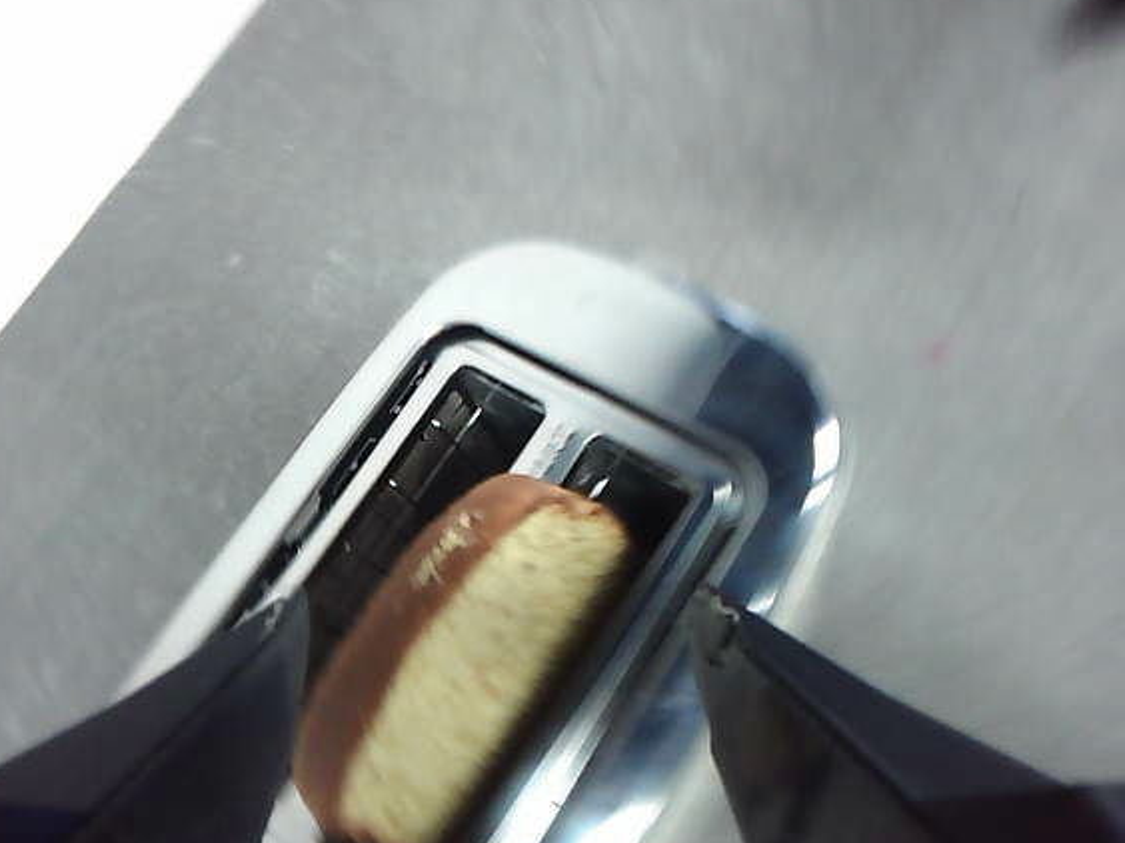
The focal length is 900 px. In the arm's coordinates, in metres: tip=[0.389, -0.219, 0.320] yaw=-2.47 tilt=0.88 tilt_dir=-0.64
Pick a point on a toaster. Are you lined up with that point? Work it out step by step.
Toaster: pixel (550, 362)
Going straight down, the gripper lands at: (649, 747)
Offset right in the picture ≈ -0.020 m
Offset up in the picture ≈ 0.118 m
Picture right, in the arm's axes = (cos(yaw), sin(yaw)) = (cos(-2.47), sin(-2.47)) = (-0.783, -0.622)
Picture up, in the arm's axes = (-sin(yaw), cos(yaw)) = (0.622, -0.783)
Move = offset right × picture right + offset up × picture up = -0.020 × (-0.783, -0.622) + 0.118 × (0.622, -0.783) = (0.089, -0.080) m
New position = tip + move = (0.389, -0.219) + (0.089, -0.080) = (0.478, -0.299) m
Length of the move = √(0.089² + (-0.080)²) = 0.120 m
Lined up (within 0.02 m)? 0.120 ≥ 0.02, so no
